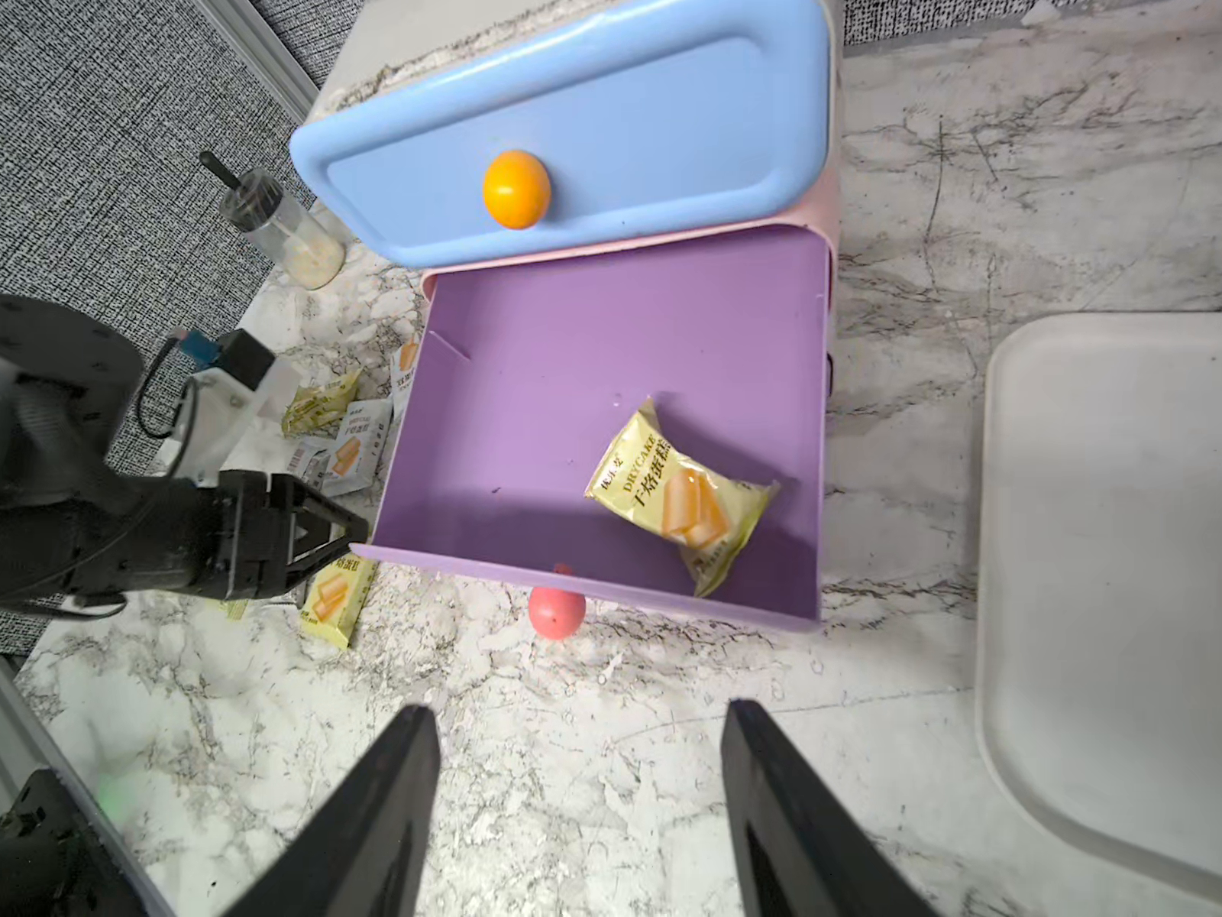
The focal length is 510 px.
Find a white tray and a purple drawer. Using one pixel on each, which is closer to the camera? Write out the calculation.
White tray: at (1133, 557), depth ≈ 21.8 cm
Purple drawer: at (577, 373), depth ≈ 26.8 cm
Depths: 21.8 < 26.8
Answer: white tray
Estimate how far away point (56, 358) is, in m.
0.197
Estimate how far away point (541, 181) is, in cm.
17.8
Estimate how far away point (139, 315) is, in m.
0.625
